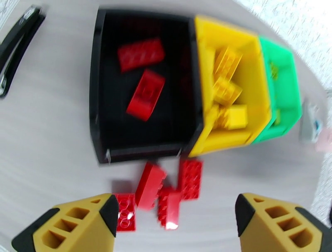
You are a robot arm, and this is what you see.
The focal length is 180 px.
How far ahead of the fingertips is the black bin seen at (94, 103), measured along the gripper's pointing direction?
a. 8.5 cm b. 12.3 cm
a

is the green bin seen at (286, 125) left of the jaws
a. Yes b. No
b

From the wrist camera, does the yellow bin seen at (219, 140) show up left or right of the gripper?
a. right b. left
a

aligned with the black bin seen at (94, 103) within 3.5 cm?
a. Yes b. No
b

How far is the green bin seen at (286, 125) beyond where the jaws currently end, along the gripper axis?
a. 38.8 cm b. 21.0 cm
b

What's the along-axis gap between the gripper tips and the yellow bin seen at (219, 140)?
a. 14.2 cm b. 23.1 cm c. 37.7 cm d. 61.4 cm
a

